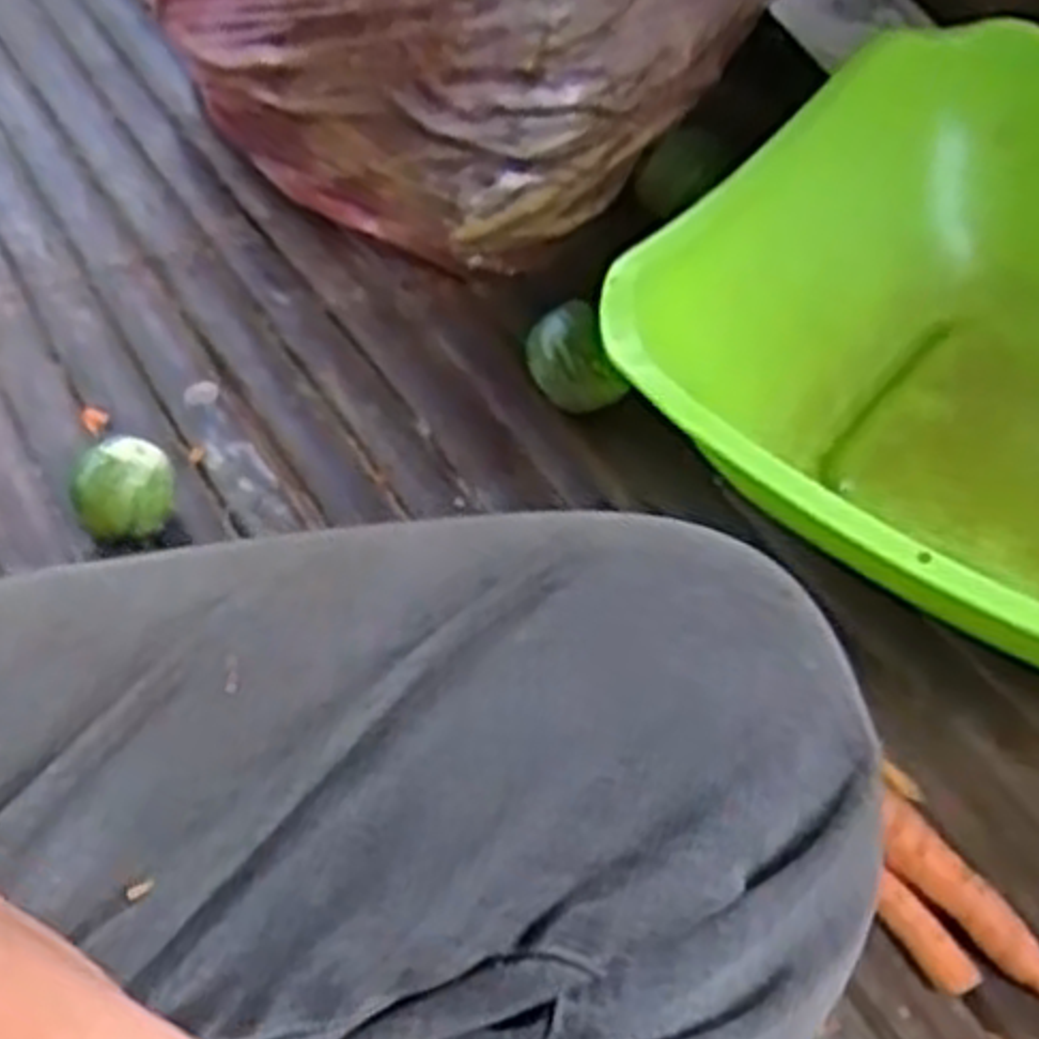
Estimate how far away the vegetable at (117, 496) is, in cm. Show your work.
Edge pixels: (122, 434), (122, 543)
Physical span ≈ 4.0 cm
Span in pixels = 543 - 434 = 109 px
Focal length ≈ 1480 px
Distance from the camera = focal length * physical span / span in pixels = 1480 * 4.0 / 109 = 54.3 cm
